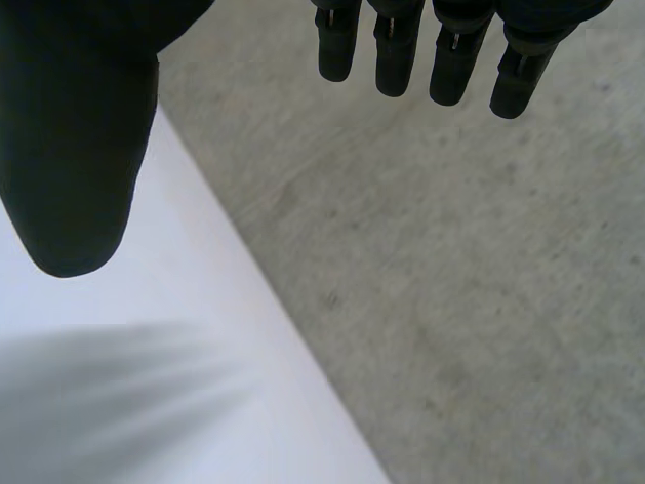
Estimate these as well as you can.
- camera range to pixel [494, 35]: 62.3cm
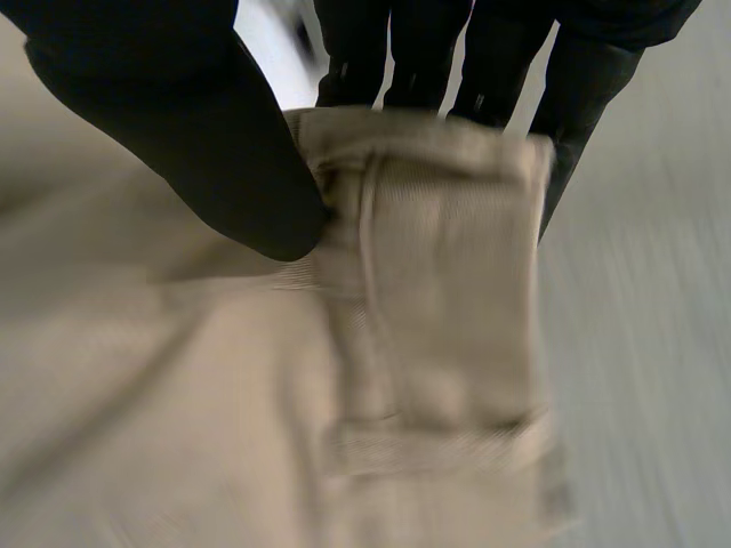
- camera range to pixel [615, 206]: 57.2cm
